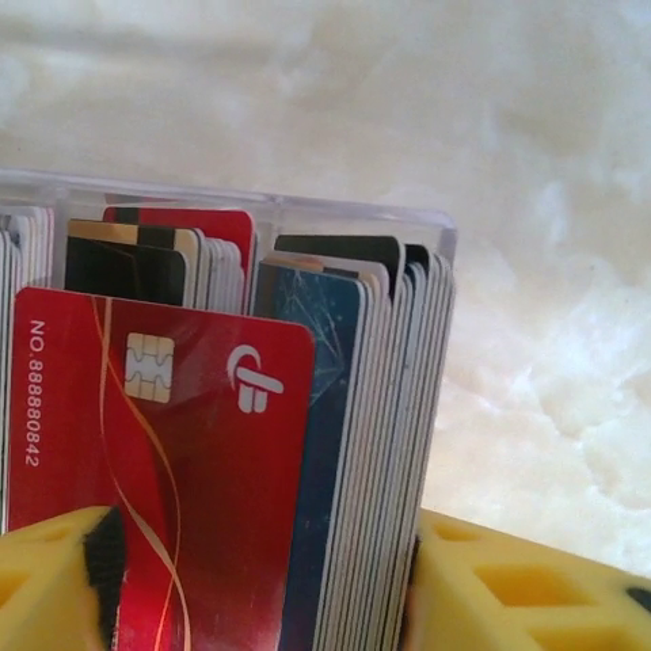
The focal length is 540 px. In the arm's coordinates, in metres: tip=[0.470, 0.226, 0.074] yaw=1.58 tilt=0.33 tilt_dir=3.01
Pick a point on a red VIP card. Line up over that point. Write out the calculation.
Red VIP card: at (163, 412)
Where the gripper would land: (253, 532)
Offset right in the image ~ -0.014 m
Offset up in the image ~ 0.024 m
Image right, in the arm's axes = (cos(yaw), sin(yaw)) = (cos(1.58), sin(1.58)) = (-0.009, 1.000)
Image up, in the arm's axes = (-sin(yaw), cos(yaw)) = (-1.000, -0.009)
Move = offset right * image right + offset up * image up = -0.014 * (-0.009, 1.000) + 0.024 * (-1.000, -0.009) = (-0.024, -0.014) m
New position = tip + move = (0.470, 0.226) + (-0.024, -0.014) = (0.446, 0.212) m
Distance to move = sqrt((-0.024)**2 + (-0.014)**2) = 0.028 m
Already lined up (within 0.02 m)? 0.028 >= 0.02, so no
